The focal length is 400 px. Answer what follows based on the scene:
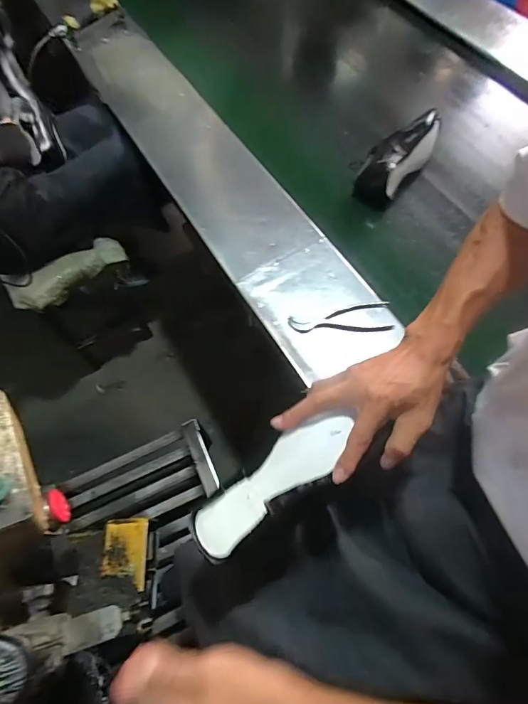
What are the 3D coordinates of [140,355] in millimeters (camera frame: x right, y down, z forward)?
(-478, 15, 1549)

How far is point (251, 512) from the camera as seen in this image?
435 millimetres

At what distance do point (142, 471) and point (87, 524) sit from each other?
183 mm

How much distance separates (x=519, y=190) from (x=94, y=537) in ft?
3.389

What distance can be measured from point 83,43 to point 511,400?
1.474m

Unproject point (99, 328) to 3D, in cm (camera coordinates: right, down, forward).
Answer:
(-60.4, -8.8, 147.4)

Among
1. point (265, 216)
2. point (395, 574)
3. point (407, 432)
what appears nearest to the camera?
point (407, 432)

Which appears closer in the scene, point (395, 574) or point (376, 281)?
point (395, 574)

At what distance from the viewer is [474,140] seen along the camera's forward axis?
103.1cm

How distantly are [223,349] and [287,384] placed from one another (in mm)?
262

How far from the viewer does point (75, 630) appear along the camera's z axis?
536 mm

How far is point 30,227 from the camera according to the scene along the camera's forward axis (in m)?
1.052

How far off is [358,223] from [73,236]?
791mm

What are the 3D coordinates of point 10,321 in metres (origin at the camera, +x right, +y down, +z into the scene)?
(-0.853, -0.102, 1.345)

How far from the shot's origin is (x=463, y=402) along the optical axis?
1.637ft

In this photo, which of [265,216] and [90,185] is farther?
[90,185]

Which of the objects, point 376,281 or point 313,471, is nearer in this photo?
point 313,471

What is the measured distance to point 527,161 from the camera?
0.383 meters

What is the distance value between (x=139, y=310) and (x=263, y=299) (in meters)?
0.827

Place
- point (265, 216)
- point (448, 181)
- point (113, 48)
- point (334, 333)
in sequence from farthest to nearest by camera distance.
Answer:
1. point (113, 48)
2. point (448, 181)
3. point (265, 216)
4. point (334, 333)

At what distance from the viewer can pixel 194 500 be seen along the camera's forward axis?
1.066 meters

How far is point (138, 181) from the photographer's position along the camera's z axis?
1.120 metres

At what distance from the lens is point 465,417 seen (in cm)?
49.1
